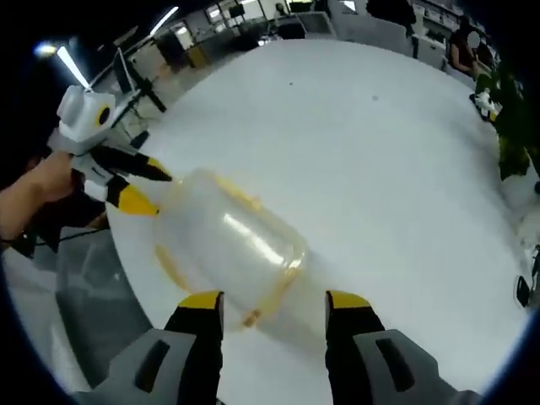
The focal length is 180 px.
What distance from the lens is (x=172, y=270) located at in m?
0.23

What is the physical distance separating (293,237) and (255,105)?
1.031ft

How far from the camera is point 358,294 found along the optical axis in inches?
6.45

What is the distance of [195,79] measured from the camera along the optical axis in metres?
2.80

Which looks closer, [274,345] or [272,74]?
[274,345]

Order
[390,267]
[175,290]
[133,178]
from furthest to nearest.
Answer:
1. [133,178]
2. [175,290]
3. [390,267]

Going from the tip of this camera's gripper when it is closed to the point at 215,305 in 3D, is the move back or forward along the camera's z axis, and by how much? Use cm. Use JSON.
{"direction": "back", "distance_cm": 4.2}

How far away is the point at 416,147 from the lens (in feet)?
0.71

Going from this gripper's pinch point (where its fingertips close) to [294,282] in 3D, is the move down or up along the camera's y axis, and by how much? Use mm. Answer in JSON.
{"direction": "down", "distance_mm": 30}

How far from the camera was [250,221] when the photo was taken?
237 mm

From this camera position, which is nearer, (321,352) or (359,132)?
(321,352)

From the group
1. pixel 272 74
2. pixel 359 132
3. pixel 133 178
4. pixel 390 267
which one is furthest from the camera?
pixel 272 74

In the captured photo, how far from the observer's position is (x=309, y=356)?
145 millimetres

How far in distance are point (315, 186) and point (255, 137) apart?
0.15 metres

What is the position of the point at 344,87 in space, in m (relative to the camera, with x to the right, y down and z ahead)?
(0.170, -0.280, 0.326)

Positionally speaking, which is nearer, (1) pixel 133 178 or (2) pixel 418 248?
(2) pixel 418 248

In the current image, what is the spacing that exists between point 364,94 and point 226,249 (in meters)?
0.41

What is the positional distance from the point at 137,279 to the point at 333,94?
0.55m

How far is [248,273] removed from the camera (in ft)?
0.68

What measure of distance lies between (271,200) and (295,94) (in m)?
0.27

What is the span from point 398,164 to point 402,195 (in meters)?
0.05

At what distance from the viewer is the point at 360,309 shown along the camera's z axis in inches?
2.91

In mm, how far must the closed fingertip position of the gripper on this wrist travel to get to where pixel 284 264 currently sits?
74

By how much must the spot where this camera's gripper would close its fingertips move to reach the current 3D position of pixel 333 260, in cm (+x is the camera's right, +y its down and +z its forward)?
(5.8, 0.6, 6.1)

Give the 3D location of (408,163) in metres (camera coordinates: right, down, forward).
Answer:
(0.209, -0.067, 0.210)

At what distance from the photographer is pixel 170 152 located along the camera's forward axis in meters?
0.38

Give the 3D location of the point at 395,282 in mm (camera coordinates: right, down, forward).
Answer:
(140, 86, 155)
